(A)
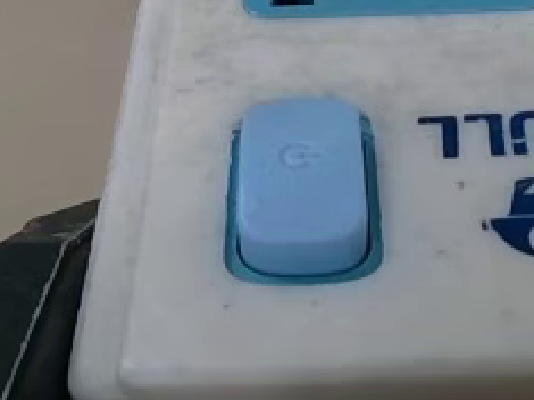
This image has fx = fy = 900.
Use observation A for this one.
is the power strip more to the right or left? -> Right
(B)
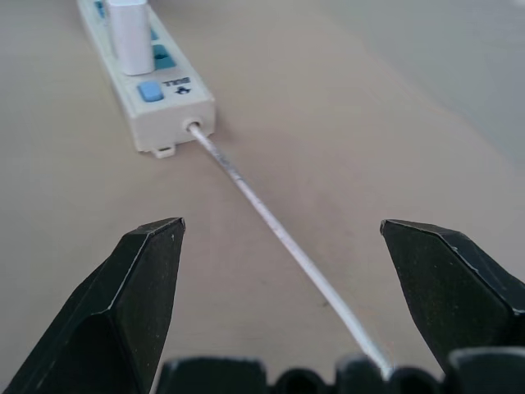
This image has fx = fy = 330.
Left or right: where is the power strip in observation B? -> Left
